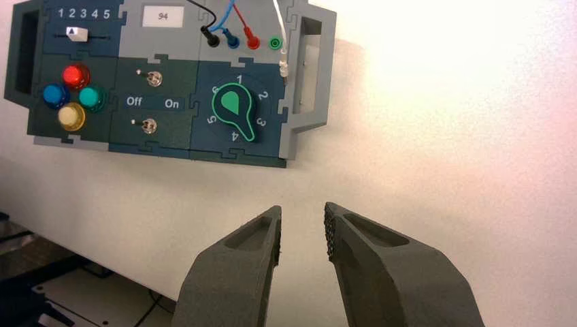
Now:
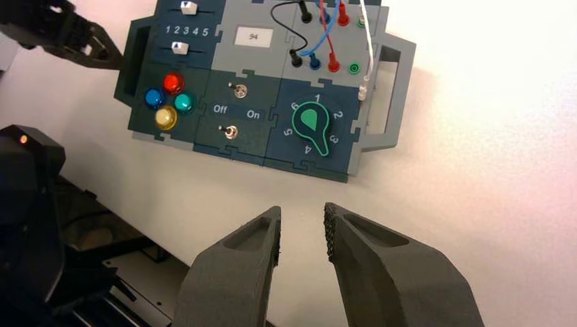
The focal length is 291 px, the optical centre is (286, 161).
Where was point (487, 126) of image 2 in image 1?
[419, 94]
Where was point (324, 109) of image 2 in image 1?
[245, 90]
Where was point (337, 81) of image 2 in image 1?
[258, 59]
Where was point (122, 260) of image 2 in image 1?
[57, 282]
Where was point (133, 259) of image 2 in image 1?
[72, 279]
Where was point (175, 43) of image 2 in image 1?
[69, 29]
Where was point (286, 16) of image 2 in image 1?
out of view
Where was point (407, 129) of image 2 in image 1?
[342, 104]
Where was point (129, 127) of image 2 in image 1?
[29, 132]
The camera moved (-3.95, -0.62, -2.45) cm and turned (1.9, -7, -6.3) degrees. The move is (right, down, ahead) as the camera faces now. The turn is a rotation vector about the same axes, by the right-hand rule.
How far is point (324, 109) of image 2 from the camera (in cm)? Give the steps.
In image 1: (245, 90)
Lens distortion: small
Without the rotation = (245, 90) rotated by (-1.9, 7, 6.3) degrees = (288, 99)
Shift in x = 288 - 324 = -36 px
Pixels from centre = 288 - 286 = 2 px
Depth = (focal length * move right - pixels from centre * move ahead) / shift = (291 * (-3.95) - 2 * (-2.45)) / (-36) = (-1149.45 - (-4.9)) / (-36) = -1144.55 / (-36) = 31.8 cm
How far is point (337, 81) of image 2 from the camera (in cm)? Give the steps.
In image 1: (258, 59)
Lens distortion: small
Without the rotation = (258, 59) rotated by (-1.9, 7, 6.3) degrees = (304, 69)
Shift in x = 304 - 337 = -33 px
Pixels from centre = 304 - 286 = 18 px
Depth = (focal length * move right - pixels from centre * move ahead) / shift = (291 * (-3.95) - 18 * (-2.45)) / (-33) = (-1149.45 - (-44.1)) / (-33) = -1105.35 / (-33) = 33.5 cm
